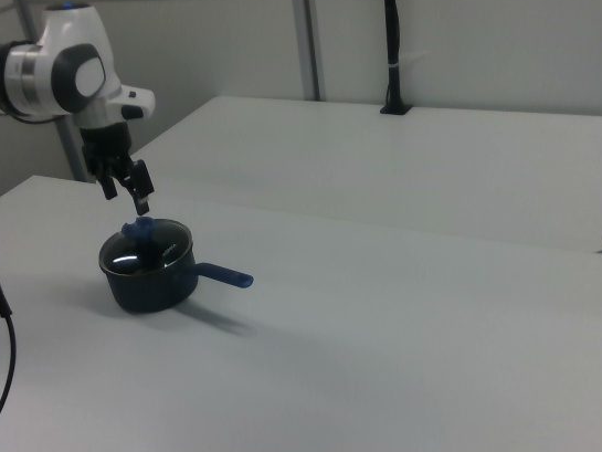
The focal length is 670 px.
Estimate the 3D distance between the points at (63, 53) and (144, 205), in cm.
29.9
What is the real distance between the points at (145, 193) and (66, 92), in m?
0.24
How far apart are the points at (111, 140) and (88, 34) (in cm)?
17.0
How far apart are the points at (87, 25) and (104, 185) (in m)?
0.30
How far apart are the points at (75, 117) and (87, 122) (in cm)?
2.2
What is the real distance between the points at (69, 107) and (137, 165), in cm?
17.2
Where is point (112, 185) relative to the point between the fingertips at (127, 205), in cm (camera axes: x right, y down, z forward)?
-3.1, -3.6, 1.5
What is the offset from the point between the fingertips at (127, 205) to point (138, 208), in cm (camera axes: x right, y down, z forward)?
2.9, 0.8, -4.2
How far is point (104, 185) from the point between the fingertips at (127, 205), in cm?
5.4
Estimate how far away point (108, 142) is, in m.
1.06
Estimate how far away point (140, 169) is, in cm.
108.7
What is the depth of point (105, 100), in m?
1.02
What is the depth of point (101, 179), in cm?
116.8
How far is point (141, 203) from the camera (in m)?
1.13
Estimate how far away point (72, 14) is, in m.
0.94
